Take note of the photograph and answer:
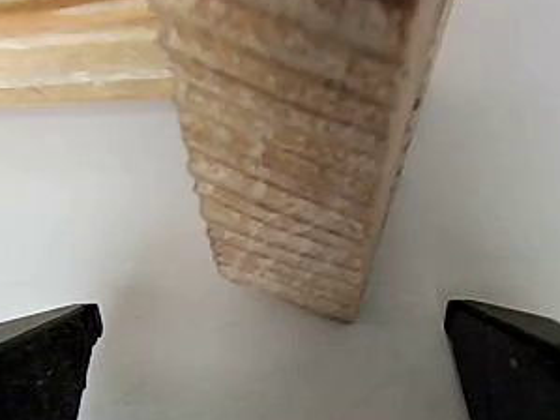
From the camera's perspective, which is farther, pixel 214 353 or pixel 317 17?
pixel 214 353

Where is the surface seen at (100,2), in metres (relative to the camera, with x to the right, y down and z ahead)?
(-0.036, -0.041, 0.118)

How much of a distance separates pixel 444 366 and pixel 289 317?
28 mm

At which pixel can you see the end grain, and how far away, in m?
(298,38), 0.057 m

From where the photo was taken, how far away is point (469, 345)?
9.2 cm

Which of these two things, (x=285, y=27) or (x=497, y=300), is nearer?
(x=285, y=27)

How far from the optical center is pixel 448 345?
98 millimetres

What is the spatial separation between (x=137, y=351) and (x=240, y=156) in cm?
4.9

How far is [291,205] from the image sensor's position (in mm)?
77

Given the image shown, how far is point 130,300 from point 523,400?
70mm

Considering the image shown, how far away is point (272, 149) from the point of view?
68 mm

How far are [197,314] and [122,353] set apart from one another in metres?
0.016

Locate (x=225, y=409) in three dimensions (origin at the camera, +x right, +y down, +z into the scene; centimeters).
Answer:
(-0.9, 3.4, 9.4)

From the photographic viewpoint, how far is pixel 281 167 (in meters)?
0.070

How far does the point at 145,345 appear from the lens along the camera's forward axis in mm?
101

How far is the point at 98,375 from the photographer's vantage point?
9.8 centimetres

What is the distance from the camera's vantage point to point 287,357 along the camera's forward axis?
0.099m

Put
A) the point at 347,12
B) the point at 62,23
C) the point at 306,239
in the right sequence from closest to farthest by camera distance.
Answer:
1. the point at 347,12
2. the point at 306,239
3. the point at 62,23
